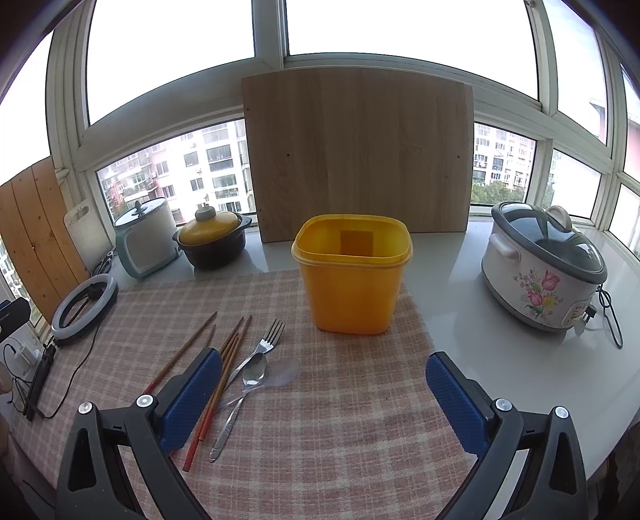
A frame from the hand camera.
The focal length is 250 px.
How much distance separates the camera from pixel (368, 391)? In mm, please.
Roughly 281 millimeters.
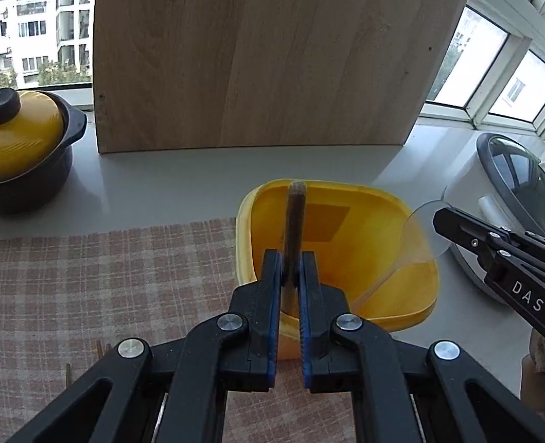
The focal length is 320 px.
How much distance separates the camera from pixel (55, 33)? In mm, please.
Roughly 327 millimeters.
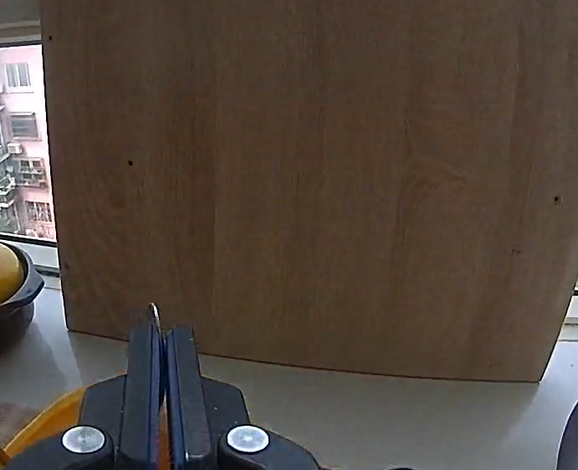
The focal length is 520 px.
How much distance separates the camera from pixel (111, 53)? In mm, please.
Roughly 428 millimeters.
